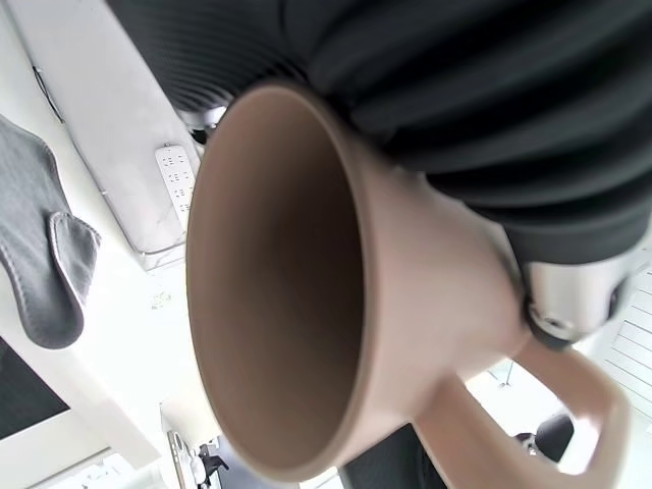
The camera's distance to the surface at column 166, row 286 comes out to nine hundred eleven millimetres.
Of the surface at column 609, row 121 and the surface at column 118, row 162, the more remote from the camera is the surface at column 118, row 162.
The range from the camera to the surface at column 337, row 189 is one hundred eleven millimetres.
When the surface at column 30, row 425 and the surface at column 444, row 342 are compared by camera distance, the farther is the surface at column 30, row 425.
